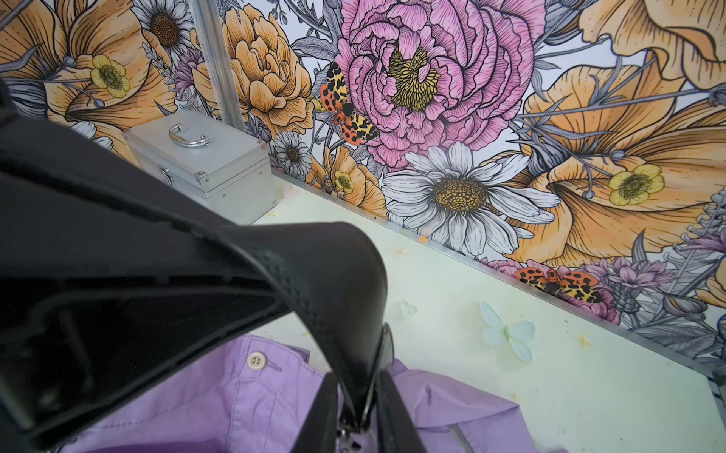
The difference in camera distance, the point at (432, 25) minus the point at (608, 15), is 0.086 m.
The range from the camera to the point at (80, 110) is 0.454 m.
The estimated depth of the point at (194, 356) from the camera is 0.077 m.
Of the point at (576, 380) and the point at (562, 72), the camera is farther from the point at (576, 380).
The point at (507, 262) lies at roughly 0.574 m from the camera.
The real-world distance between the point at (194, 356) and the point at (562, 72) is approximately 0.498 m.
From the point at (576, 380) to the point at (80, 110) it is 0.979 m.
